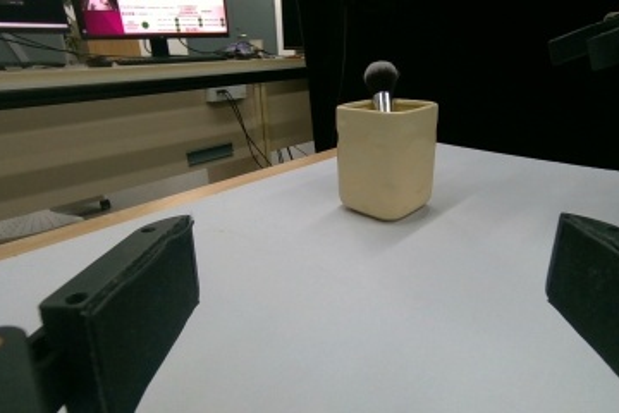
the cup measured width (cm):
9.7
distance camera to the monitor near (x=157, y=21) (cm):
158.0
